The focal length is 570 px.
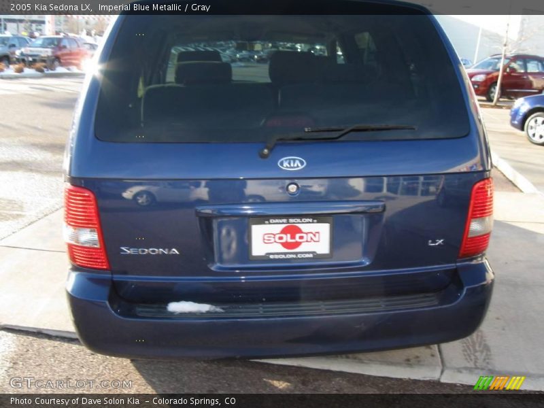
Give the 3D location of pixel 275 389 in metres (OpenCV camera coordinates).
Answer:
(0.02, 0.99, 3.02)

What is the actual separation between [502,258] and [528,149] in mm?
6350

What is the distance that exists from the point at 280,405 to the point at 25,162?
6101mm

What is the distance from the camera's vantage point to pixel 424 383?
10.2ft

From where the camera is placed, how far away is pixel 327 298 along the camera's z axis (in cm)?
254

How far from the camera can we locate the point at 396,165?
2389 mm

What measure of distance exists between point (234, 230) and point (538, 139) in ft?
32.4

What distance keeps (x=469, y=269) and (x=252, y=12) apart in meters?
1.65

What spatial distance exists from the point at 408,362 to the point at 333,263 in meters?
1.10

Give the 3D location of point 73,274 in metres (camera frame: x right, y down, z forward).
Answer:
(-0.89, 0.31, 2.53)

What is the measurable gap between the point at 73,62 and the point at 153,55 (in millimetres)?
27470

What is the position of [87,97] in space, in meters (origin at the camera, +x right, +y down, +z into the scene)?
(-0.80, -0.46, 2.44)

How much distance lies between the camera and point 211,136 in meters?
2.37

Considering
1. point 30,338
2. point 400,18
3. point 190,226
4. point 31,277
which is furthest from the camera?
point 31,277

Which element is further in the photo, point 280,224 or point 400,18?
point 400,18

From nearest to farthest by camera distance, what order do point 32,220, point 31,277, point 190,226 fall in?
1. point 190,226
2. point 31,277
3. point 32,220

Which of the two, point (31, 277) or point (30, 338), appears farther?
point (31, 277)

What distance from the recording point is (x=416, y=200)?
95.6 inches

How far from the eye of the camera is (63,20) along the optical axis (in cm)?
7000

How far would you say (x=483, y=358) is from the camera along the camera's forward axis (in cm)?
327

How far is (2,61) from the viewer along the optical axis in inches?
1088

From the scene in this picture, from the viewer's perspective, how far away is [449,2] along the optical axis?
31.3 m
